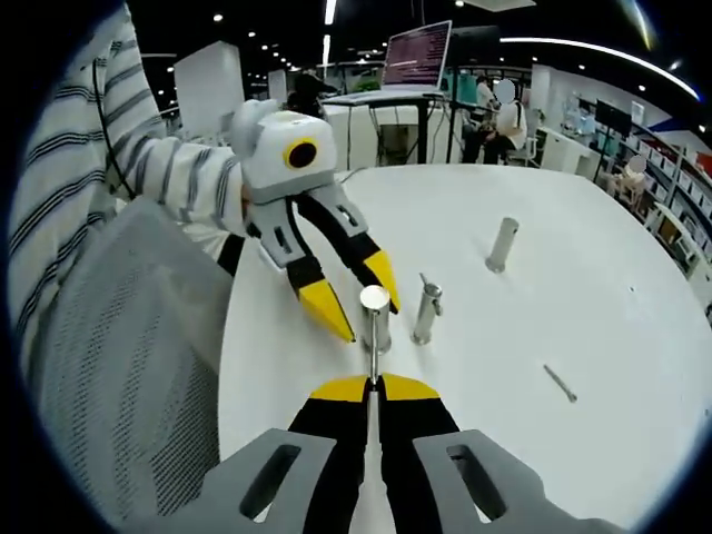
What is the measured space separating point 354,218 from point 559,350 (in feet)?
0.785

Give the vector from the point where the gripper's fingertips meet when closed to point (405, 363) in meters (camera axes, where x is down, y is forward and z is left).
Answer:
(0.013, 0.056, -0.028)

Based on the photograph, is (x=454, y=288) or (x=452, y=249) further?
(x=452, y=249)

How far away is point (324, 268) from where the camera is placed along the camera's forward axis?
268mm

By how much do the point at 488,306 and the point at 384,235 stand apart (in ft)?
0.525

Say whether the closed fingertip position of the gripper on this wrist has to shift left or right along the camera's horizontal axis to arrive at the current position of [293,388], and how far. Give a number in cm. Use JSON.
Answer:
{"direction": "left", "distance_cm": 6.3}

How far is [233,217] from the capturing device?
215 mm

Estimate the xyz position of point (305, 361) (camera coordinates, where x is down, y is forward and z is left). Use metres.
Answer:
(0.076, 0.186, 0.052)

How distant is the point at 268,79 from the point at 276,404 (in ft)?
19.421

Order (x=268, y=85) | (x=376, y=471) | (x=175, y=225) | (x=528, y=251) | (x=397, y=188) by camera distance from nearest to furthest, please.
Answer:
(x=376, y=471) < (x=175, y=225) < (x=528, y=251) < (x=397, y=188) < (x=268, y=85)

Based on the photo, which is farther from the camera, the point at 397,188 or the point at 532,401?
the point at 397,188

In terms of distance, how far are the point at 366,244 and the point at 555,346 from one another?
0.702 feet

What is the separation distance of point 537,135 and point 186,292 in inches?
152.02

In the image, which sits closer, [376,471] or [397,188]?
[376,471]

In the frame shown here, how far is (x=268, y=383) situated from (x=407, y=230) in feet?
0.816

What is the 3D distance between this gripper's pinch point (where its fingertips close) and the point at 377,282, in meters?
0.075

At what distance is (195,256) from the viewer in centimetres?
22.4

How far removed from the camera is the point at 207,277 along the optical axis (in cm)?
23.4

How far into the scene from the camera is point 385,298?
14.8 centimetres

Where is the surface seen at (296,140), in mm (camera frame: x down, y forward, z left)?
(-90, 139, 48)

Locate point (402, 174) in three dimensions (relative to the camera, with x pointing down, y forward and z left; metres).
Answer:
(-0.207, 0.467, -0.075)

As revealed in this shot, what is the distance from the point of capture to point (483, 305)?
0.219 meters

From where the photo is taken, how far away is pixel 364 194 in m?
0.401

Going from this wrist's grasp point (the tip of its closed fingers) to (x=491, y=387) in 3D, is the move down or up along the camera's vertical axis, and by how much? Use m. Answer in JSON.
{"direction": "down", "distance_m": 0.033}

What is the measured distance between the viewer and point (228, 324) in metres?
0.213

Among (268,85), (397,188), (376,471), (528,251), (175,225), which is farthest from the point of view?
(268,85)

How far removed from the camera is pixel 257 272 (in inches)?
10.55
